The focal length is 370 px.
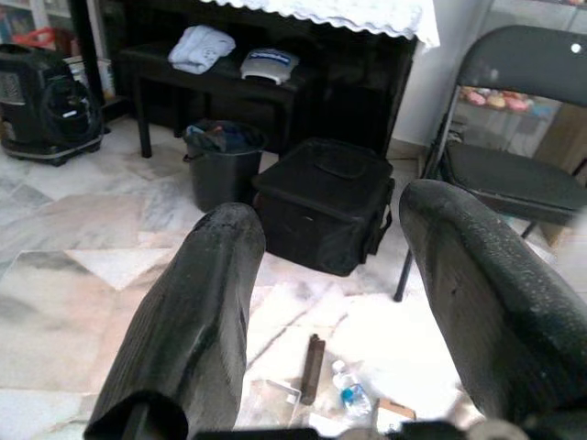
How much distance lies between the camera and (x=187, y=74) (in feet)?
4.156

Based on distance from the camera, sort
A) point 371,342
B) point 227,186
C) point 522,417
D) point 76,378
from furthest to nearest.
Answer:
1. point 227,186
2. point 371,342
3. point 76,378
4. point 522,417

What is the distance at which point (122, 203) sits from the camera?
1.276 meters

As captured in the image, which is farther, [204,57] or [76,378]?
[204,57]

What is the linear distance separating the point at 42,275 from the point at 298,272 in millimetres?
705

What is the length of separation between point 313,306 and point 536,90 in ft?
2.810

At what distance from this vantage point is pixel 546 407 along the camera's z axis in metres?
0.066

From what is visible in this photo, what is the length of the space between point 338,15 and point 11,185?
125.5cm

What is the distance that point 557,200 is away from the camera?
2.890 feet

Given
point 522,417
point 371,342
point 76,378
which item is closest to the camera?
point 522,417

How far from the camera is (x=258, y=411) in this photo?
769 mm

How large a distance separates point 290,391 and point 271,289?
0.302 meters

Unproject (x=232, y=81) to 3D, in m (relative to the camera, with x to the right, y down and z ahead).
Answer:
(-0.208, -0.442, 1.225)

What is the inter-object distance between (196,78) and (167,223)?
50.7 cm

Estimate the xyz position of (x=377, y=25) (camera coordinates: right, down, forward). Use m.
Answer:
(0.252, -0.572, 1.112)

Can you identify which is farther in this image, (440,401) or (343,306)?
(343,306)

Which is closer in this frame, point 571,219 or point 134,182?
point 571,219

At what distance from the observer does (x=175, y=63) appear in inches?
49.09

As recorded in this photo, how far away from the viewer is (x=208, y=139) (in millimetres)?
1188

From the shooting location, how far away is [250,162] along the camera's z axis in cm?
119.7

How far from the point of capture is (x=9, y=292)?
92.7cm

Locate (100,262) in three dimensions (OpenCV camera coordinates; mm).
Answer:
(-556, 142, 1042)

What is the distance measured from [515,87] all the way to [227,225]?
46.27 inches
